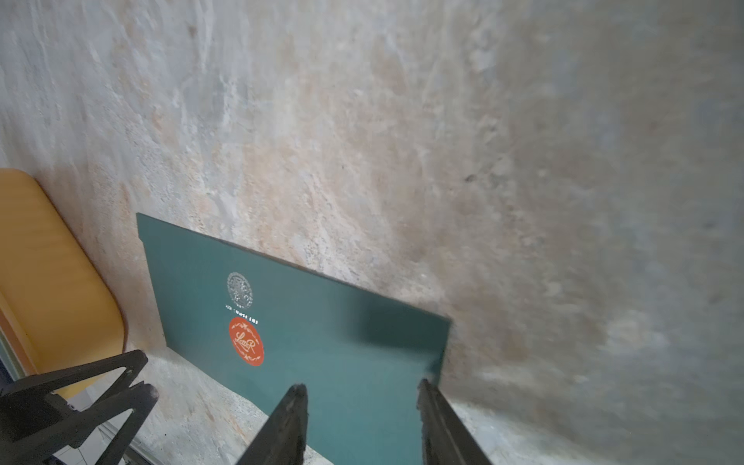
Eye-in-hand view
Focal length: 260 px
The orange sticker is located 99 mm from the end effector's fingertips.
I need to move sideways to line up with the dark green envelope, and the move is 8 mm left.
